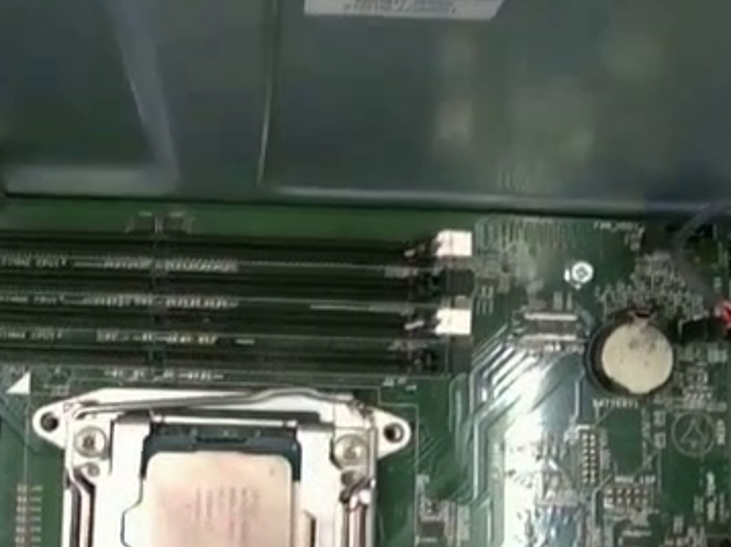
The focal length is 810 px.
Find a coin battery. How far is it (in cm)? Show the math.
Pixel: (634, 356)
Endpoints: (597, 383), (665, 330)
Size in the image = sqrt((665 - 597)^2 + (383 - 330)^2) = 86 px
Physical size: about 2.4 cm
Depth = focal length * physical size / size in the image = 810 * 2.4 / 86 = 22.6 cm
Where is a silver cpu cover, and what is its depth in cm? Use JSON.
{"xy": [342, 523], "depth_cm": 21.5}
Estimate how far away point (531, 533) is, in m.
0.222
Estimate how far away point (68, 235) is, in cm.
22.5
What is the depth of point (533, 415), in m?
0.225
